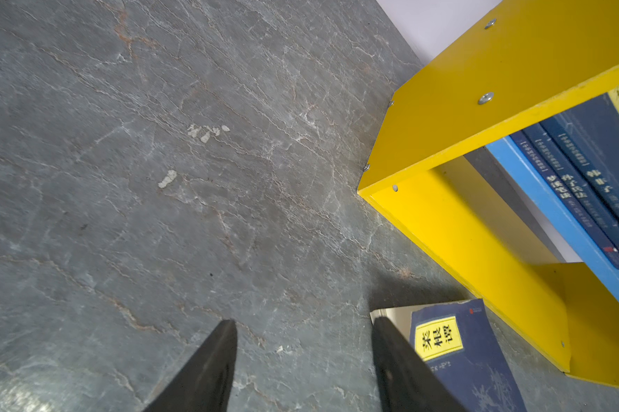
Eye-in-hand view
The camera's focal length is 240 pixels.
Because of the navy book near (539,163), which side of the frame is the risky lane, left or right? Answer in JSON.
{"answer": "right"}

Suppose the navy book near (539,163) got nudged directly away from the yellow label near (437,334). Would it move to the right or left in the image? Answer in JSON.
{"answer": "right"}

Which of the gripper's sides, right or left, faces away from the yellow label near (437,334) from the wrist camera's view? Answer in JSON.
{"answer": "left"}

